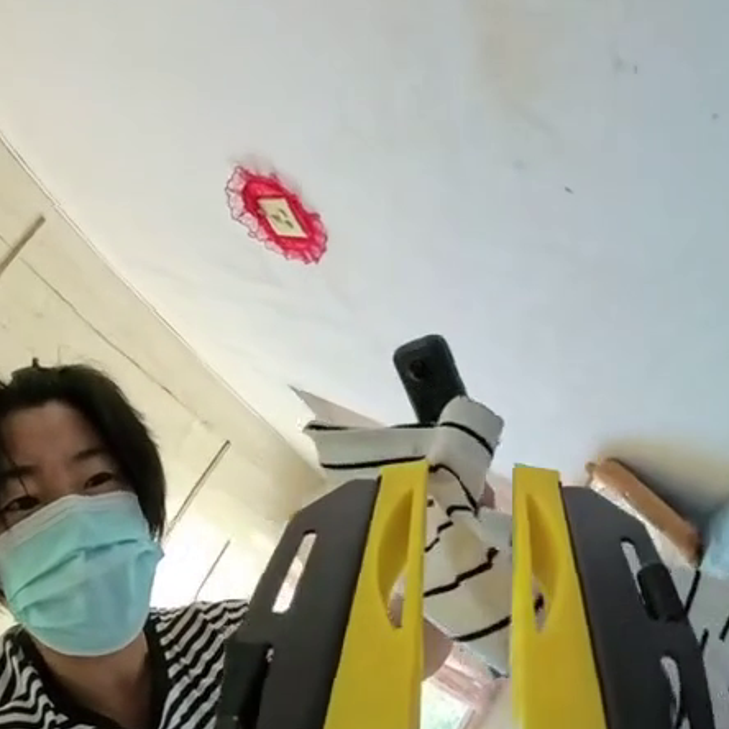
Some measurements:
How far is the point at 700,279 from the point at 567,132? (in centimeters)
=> Approx. 24.0 centimeters
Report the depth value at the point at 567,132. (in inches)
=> Approx. 18.4 inches
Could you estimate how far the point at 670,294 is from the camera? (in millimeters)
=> Approx. 522 millimeters
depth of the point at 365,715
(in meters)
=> Approx. 0.054 meters
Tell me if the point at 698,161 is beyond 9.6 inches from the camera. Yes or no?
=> Yes
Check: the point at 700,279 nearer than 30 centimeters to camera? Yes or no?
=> No
